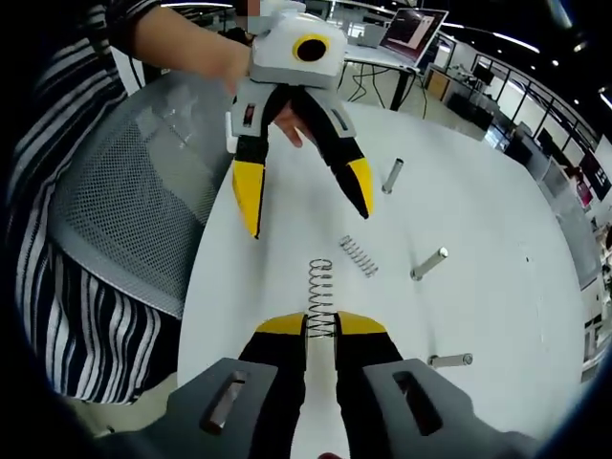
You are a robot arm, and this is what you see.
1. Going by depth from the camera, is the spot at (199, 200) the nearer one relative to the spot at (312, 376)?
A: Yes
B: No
B: No
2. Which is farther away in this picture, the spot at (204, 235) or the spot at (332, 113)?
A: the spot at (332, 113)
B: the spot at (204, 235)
B: the spot at (204, 235)
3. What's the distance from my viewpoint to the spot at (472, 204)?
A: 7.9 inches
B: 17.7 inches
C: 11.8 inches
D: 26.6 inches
C: 11.8 inches
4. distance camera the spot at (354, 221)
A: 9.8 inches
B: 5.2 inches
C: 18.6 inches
A: 9.8 inches
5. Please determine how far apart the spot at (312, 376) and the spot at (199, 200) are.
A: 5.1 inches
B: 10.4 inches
B: 10.4 inches
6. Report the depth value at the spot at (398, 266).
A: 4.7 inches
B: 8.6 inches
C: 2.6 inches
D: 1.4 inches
B: 8.6 inches
